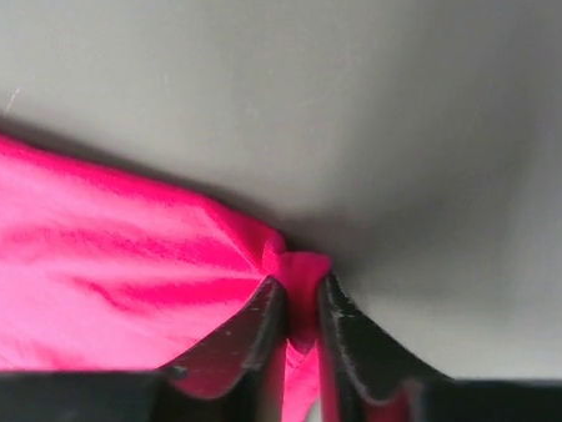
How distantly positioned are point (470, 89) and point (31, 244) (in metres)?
0.191

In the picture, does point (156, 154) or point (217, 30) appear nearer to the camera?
point (217, 30)

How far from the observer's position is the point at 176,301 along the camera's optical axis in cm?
19.1

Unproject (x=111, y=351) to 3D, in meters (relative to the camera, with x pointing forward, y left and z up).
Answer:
(0.249, 0.084, -0.070)

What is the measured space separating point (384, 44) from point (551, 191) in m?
0.049

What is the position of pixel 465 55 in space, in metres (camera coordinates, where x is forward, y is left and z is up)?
(0.095, -0.037, 0.031)

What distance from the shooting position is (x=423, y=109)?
0.106 metres

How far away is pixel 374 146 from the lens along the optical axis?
0.117m

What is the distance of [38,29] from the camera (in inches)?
5.75

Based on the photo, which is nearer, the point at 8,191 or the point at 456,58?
the point at 456,58

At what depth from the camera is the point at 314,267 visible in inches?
5.49

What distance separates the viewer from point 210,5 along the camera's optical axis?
0.116 metres

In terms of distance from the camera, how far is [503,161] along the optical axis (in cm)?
10.4

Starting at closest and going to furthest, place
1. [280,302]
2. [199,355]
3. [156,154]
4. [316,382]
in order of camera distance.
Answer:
[199,355] < [280,302] < [156,154] < [316,382]

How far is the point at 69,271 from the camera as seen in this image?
217 millimetres

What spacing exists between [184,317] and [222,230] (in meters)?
0.059

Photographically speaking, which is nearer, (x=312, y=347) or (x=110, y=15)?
(x=110, y=15)

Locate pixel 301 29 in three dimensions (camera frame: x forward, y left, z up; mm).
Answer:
(109, -5, 40)

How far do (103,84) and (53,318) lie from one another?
6.23 inches

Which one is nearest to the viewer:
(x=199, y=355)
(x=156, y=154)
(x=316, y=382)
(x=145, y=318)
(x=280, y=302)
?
(x=199, y=355)

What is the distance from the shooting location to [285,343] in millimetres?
127

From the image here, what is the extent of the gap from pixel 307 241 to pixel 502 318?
0.191ft
